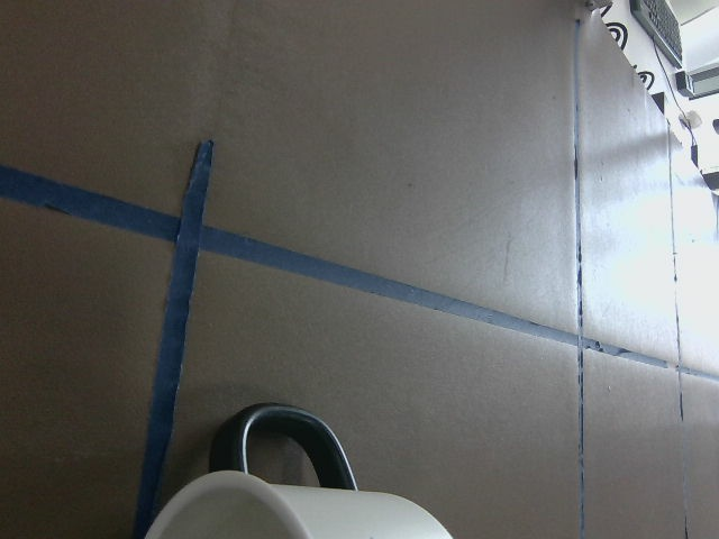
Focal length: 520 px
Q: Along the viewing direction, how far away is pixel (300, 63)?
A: 25cm
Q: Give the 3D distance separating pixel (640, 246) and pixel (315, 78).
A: 55cm
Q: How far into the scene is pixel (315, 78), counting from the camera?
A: 26cm
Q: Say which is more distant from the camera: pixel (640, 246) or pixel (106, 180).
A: pixel (640, 246)
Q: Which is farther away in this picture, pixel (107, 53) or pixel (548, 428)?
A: pixel (548, 428)
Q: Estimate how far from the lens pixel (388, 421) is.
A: 28cm
